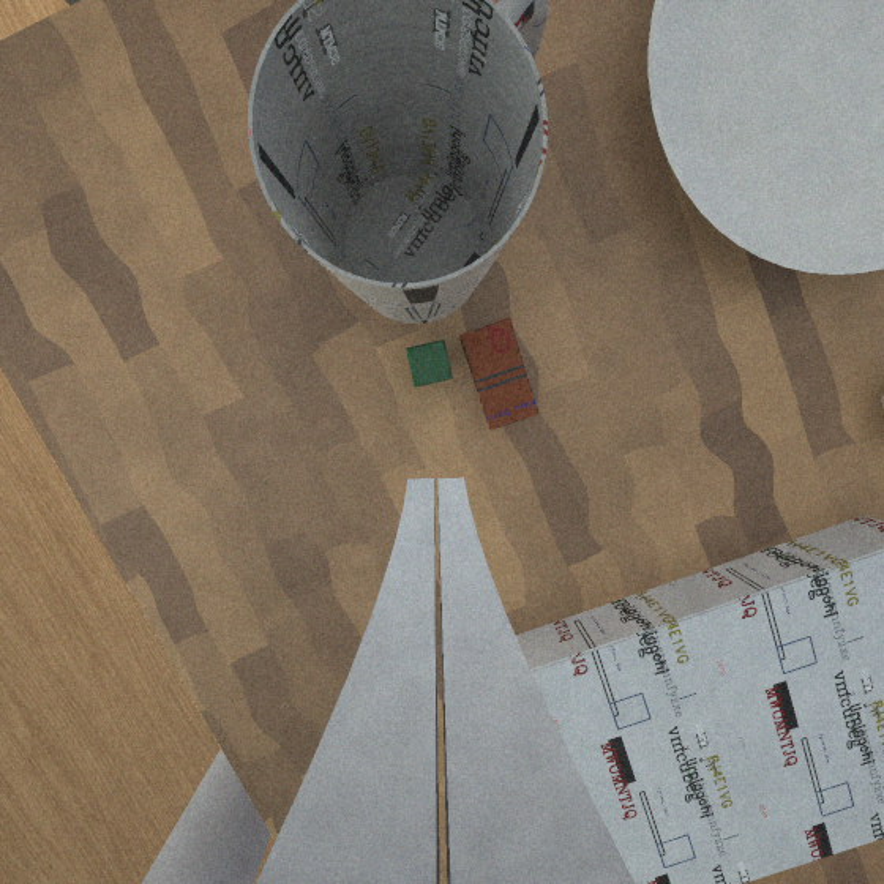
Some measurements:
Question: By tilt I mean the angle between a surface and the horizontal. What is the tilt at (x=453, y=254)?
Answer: Around 0°.

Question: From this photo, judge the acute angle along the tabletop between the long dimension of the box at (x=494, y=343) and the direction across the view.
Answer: Around 71°.

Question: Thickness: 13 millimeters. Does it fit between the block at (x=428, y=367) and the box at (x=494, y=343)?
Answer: Nope.

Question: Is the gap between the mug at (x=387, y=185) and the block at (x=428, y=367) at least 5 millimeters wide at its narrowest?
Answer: Yep.

